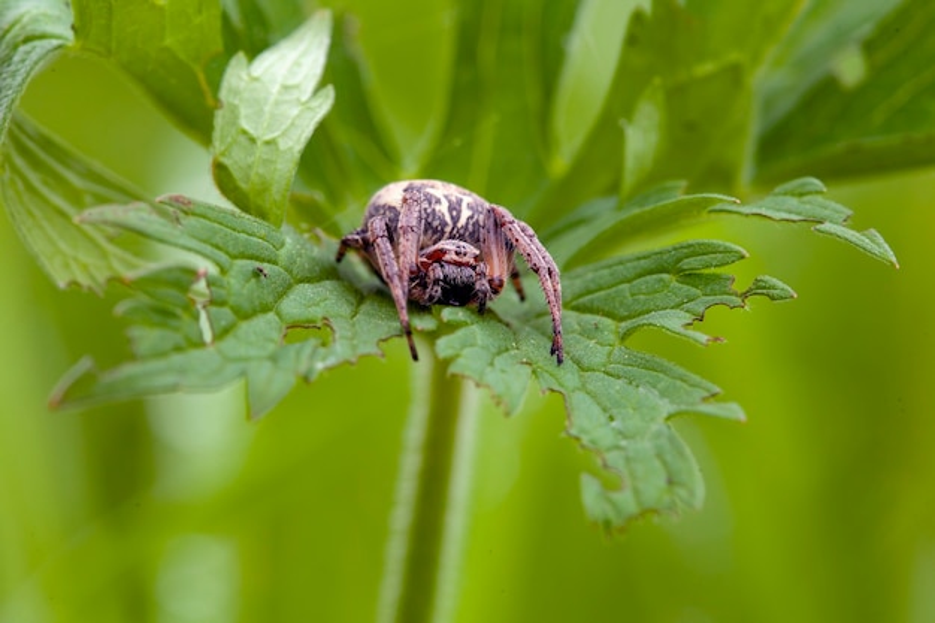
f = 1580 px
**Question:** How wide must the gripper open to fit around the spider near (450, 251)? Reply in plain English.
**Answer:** It's about 0.014 metres across.

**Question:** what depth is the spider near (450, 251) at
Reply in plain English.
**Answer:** 0.105 metres or so.

